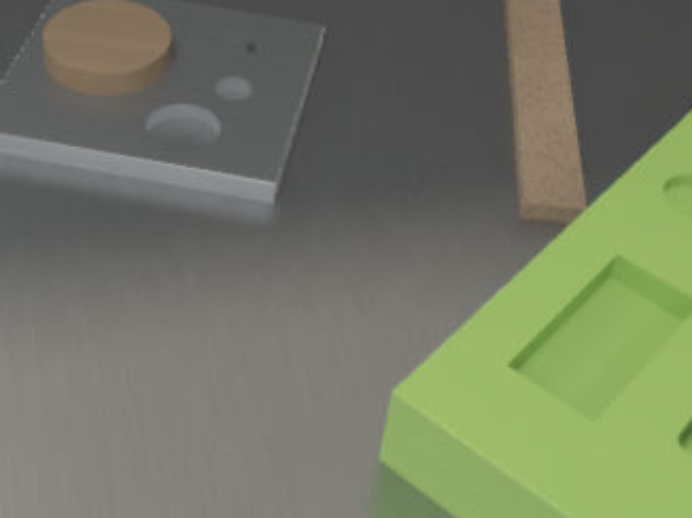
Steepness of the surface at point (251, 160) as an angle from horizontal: 0°
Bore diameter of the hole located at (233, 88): 0.6 inches
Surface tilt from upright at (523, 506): 0°
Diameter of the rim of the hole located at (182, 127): 1.1 inches
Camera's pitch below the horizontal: 46°
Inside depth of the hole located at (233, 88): 0.3 inches
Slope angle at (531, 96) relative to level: 0°
